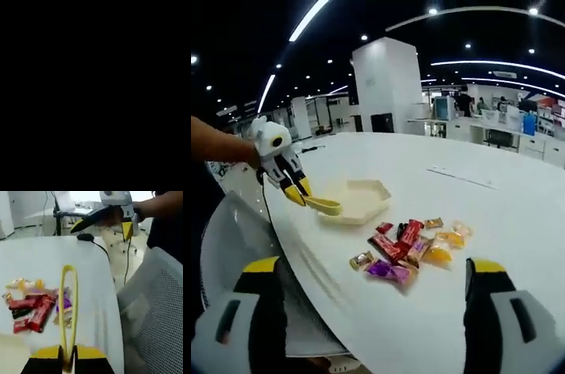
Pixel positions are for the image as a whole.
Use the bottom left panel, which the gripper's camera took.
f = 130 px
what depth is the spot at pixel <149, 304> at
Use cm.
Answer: I'd estimate 26cm.
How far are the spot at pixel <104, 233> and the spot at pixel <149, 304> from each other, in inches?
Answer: Straight line: 138in.
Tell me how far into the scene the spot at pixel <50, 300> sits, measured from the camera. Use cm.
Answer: Looks like 30cm.
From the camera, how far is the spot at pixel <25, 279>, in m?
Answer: The camera is 0.37m from the spot at pixel <25, 279>.
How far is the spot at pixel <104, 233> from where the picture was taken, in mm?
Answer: About 3454mm from the camera.
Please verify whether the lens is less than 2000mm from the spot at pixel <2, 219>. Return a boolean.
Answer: False
